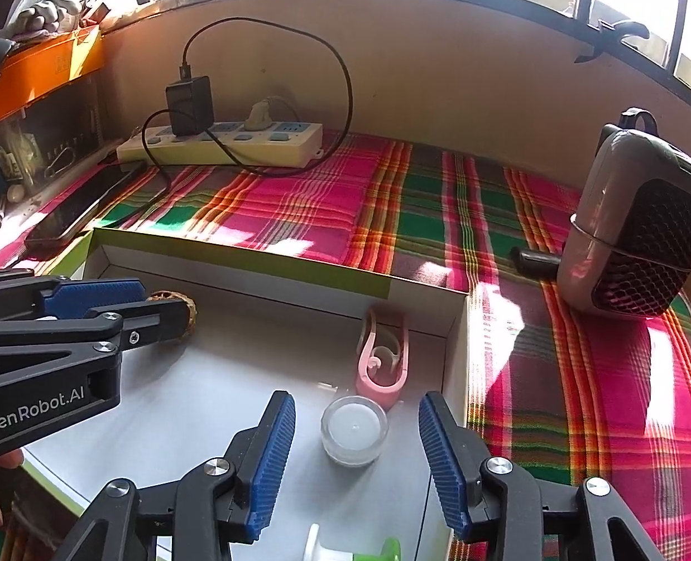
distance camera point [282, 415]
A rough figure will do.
The distance from the camera to point [282, 415] is 4 inches.
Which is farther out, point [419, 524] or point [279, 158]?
Comparing how far point [419, 524] and point [279, 158] are from the camera, the farther is point [279, 158].
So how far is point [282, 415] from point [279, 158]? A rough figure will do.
Measured in 3D, the distance from point [282, 415] to point [279, 158] is 11 inches.
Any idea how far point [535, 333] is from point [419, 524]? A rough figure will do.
A string stretched from point [535, 333] to point [419, 524] would measure 5 inches.
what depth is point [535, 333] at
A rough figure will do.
From where the picture was taken, point [535, 333] is about 7 inches away.
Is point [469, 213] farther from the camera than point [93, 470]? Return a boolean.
True
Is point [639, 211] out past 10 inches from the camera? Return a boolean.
False
